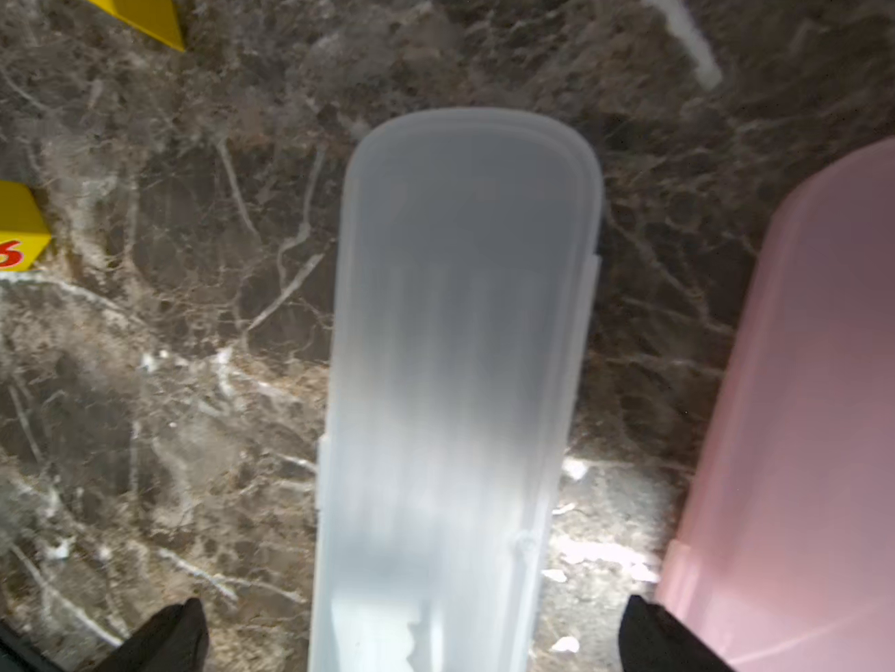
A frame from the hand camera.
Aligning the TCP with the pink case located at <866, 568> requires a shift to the right.
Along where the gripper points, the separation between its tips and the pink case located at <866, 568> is 0.8 in.
